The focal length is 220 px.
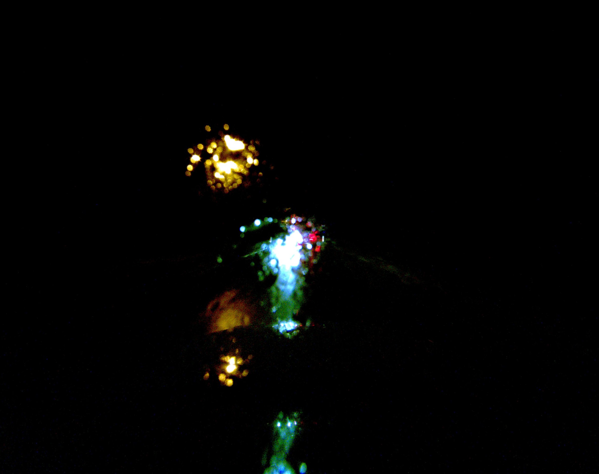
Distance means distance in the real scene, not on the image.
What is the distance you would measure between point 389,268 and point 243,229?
4727 cm

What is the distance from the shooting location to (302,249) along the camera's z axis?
25.3 m

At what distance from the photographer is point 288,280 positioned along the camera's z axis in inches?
301

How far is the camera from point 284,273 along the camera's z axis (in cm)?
903

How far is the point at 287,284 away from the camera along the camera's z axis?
22.9 ft

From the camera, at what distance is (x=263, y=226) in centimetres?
4020

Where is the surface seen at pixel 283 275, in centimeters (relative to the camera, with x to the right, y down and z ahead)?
(-79, 152, 878)

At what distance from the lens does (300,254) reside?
2535 cm

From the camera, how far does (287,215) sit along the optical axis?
235ft

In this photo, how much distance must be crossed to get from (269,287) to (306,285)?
112 centimetres

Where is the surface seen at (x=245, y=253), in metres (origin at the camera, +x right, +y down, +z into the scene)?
(-4.66, 1.42, 17.91)

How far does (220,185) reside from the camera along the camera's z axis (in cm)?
1555

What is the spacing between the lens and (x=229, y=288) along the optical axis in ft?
21.7

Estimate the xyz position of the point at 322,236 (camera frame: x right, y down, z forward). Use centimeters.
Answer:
(348, 16, 4048)

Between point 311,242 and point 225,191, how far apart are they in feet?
115
